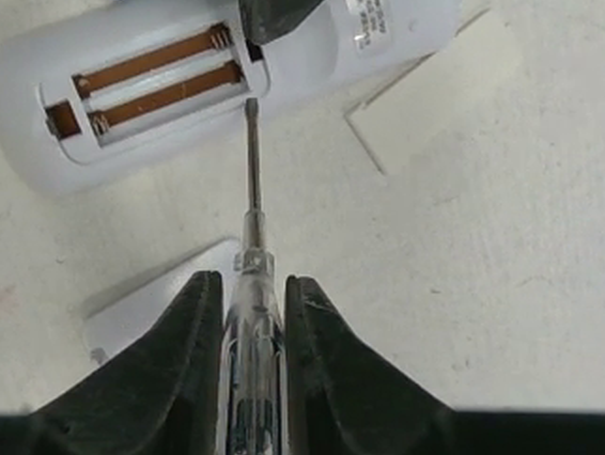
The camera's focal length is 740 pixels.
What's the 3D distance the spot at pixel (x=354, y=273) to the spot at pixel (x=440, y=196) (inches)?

1.6 inches

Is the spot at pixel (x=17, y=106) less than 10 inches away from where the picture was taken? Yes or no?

yes

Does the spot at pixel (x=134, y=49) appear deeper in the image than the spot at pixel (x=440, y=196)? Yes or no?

no

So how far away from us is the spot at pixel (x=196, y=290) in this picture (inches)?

5.2 inches

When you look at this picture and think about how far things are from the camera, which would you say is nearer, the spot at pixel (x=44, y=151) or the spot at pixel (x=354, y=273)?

the spot at pixel (x=44, y=151)

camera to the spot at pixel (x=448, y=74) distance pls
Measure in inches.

9.8 inches

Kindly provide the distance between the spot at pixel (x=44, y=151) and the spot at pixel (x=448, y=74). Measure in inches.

5.3 inches

